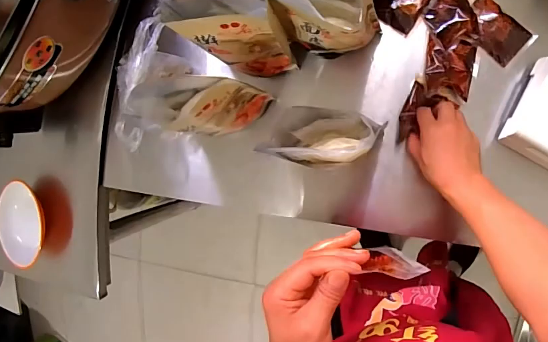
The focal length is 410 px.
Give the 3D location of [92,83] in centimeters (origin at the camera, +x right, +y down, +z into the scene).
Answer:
(-39.1, -18.3, 78.0)

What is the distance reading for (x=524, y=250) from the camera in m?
0.347

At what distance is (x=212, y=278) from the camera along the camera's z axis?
1.486 metres

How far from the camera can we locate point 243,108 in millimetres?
554

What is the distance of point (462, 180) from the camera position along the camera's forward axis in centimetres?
45.5

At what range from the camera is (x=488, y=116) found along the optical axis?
57.5 centimetres

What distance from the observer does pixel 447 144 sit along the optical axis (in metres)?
0.476

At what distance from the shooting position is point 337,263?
341mm

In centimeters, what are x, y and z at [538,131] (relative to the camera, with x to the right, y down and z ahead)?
(34.6, -6.3, 46.6)

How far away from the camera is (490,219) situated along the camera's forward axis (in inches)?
15.80

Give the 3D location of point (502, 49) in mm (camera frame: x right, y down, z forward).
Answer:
(329, -200, 541)

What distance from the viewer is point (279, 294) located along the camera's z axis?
346 millimetres
